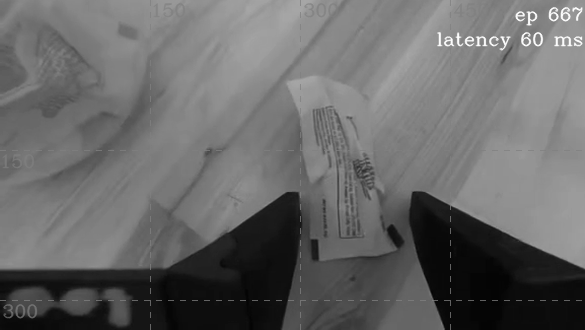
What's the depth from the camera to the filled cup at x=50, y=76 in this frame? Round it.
Around 9 cm
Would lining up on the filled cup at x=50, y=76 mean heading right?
No
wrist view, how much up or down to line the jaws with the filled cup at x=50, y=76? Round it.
Up by 4 cm
